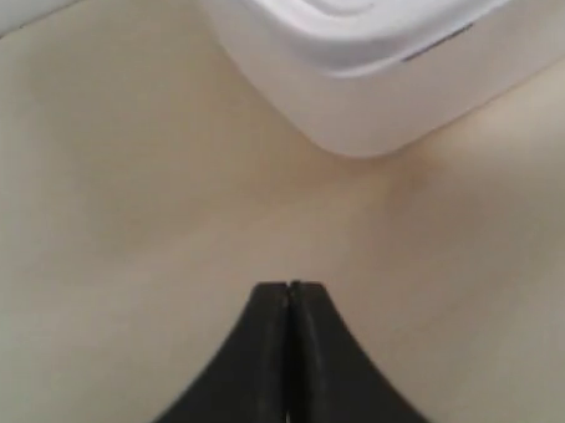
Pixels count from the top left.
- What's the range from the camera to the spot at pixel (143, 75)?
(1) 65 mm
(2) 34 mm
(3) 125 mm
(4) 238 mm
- 4
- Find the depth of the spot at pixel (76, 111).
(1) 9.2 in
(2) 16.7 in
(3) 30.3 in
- 1
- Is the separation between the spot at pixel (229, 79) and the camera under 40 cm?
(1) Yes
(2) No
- 1
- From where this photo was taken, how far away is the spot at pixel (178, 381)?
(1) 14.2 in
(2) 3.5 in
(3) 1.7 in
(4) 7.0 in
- 4
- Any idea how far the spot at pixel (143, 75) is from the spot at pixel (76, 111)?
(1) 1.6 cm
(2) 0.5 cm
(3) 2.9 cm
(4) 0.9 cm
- 3
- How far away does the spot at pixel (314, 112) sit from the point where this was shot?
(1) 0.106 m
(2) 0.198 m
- 2
